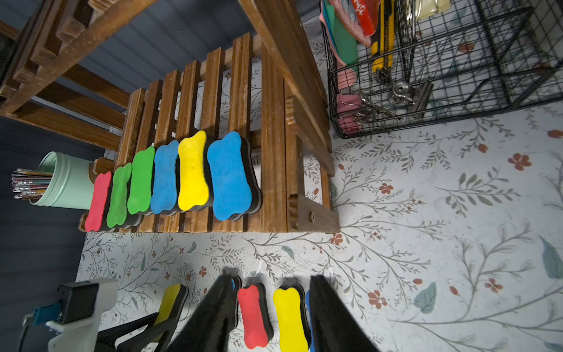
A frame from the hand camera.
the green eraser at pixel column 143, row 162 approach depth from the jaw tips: 149 mm
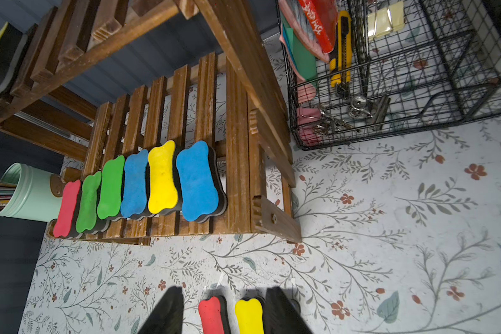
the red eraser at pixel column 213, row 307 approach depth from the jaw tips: 133 mm
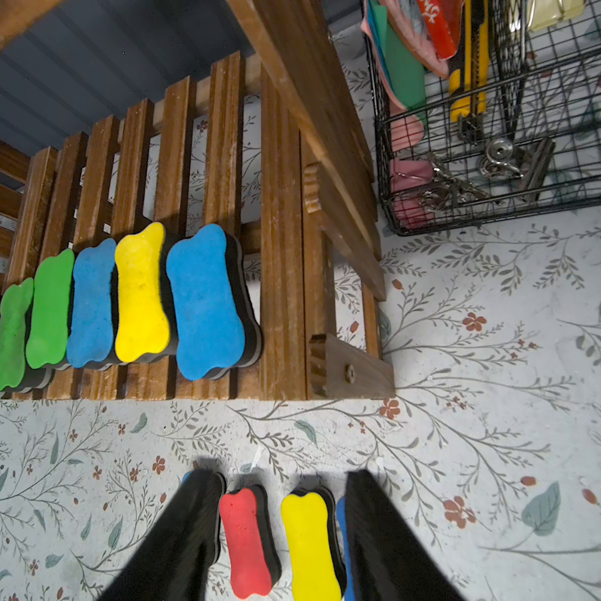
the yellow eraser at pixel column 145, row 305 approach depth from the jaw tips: 99 mm
